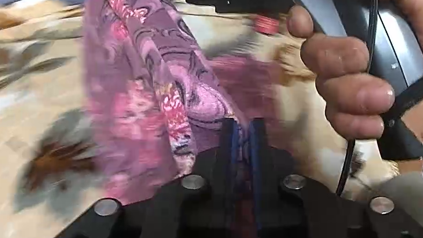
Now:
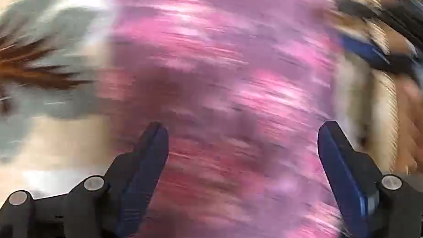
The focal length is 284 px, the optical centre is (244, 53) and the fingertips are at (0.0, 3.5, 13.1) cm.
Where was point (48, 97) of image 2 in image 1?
[94, 176]
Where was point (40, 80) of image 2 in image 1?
[86, 166]
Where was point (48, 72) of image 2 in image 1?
[90, 161]
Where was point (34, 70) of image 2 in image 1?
[80, 160]
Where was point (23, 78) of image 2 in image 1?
[73, 166]
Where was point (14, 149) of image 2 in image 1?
[73, 212]
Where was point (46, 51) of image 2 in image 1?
[85, 148]
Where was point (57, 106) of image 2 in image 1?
[100, 181]
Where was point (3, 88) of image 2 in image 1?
[60, 174]
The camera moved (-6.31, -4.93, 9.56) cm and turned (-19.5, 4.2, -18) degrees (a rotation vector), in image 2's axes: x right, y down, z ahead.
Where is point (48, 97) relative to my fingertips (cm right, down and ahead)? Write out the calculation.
Match in image 1: (94, 176)
Lens distortion: too large to triangulate
Estimated depth ≈ 17.0 cm
Right of the camera ≈ -14.4 cm
Down from the camera ≈ 3.3 cm
From the fingertips = (right, down, depth) - fingertips = (-14.4, 3.3, 17.0) - (0.0, 3.5, 13.1) = (-14.4, -0.2, 3.9) cm
Would closing now pinch that exact spot? no
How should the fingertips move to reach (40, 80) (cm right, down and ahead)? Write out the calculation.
Match in image 1: (86, 166)
Lens distortion: too large to triangulate
Estimated depth ≈ 17.0 cm
Right of the camera ≈ -15.2 cm
Down from the camera ≈ 2.0 cm
From the fingertips = (right, down, depth) - fingertips = (-15.2, 2.0, 17.0) - (0.0, 3.5, 13.1) = (-15.2, -1.5, 3.9) cm
Would closing now pinch that exact spot? no
